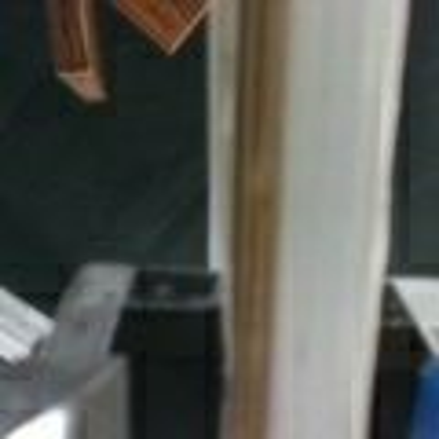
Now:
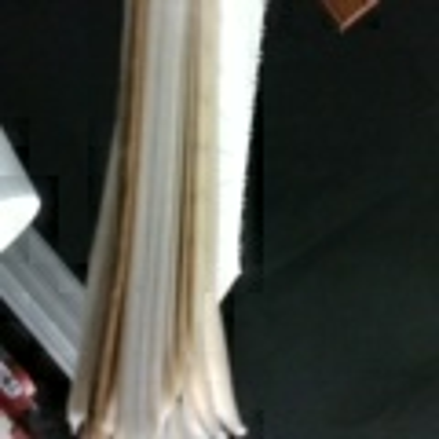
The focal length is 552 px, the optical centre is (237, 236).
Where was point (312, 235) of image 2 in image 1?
[183, 200]
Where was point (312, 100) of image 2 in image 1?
[155, 89]
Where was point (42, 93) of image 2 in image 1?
out of view
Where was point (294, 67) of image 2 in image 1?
[133, 64]
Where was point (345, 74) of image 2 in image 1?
[177, 63]
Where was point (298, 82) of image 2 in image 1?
[139, 76]
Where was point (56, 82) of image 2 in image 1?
out of view
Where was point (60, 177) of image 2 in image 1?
out of view
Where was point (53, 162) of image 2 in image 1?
out of view
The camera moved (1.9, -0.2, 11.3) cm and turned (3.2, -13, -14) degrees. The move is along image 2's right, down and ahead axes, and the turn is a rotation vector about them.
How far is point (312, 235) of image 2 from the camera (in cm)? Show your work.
Same point in image 1: (183, 200)
Lens distortion: small
Without the rotation = (183, 200) rotated by (-3.2, 13, 14) degrees = (314, 234)
Shift in x = 314 - 312 = 2 px, too small to triangulate
Depth ≈ 58.3 cm
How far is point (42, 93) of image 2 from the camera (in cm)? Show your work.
Same point in image 1: out of view, so can't triangulate
Depth ≈ 52.7 cm
